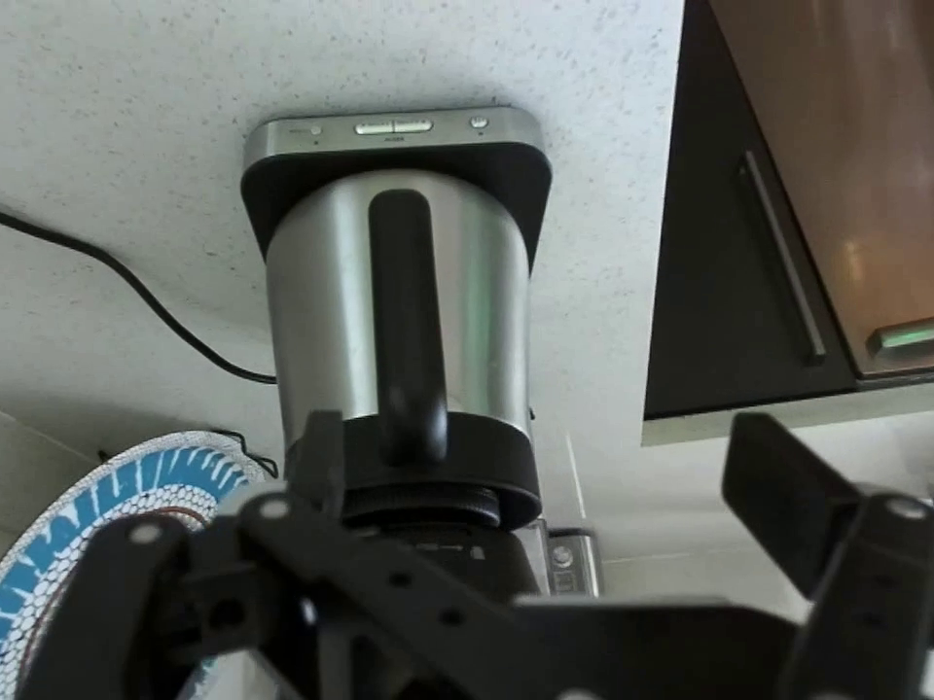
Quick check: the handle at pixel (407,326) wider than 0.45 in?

yes

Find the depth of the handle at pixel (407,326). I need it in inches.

11.5 in

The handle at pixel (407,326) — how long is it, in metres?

0.119 m

